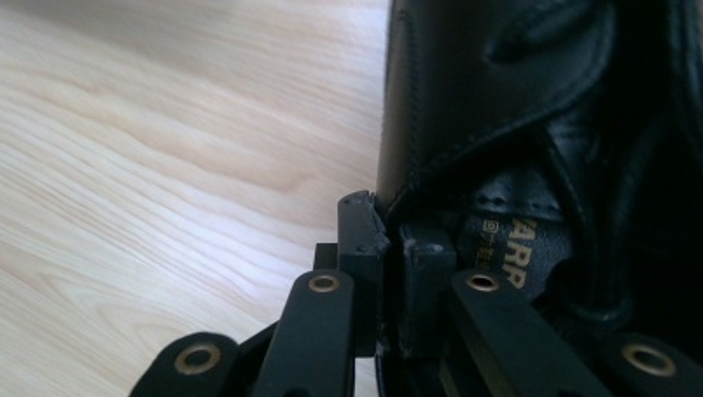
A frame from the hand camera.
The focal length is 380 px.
point (236, 161) z distance from camera ... 8 inches
point (84, 177) / point (37, 93) distance ... 2 inches
point (317, 41) camera depth ... 7 inches
closer: point (154, 201) or point (9, 313) ... Point (154, 201)
point (76, 165) z-depth ... 9 inches
range point (236, 161) to point (9, 313) ... 8 inches
depth of point (84, 177) ... 9 inches
point (37, 93) z-depth ... 9 inches
